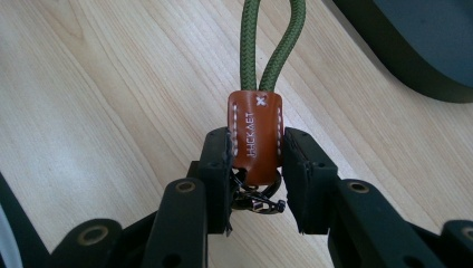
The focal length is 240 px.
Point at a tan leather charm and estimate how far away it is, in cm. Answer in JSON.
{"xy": [254, 106], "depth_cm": 9.9}
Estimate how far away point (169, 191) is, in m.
0.07
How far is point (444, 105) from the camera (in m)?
0.19
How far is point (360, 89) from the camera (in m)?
0.19
